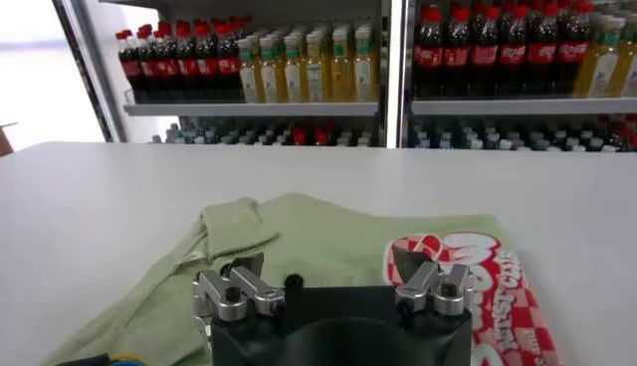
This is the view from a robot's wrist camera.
Need depth of the green cloth at x=299, y=224 from the camera.
[A] 551 mm [B] 209 mm [C] 340 mm

C

Which is the more faraway one, point x=118, y=205 or point x=177, y=350?
[A] point x=177, y=350 [B] point x=118, y=205

B

Which is at less depth: point x=236, y=147 or point x=518, y=181?
[A] point x=236, y=147 [B] point x=518, y=181

B

please estimate depth for point x=201, y=247
[A] 594 mm [B] 311 mm

B

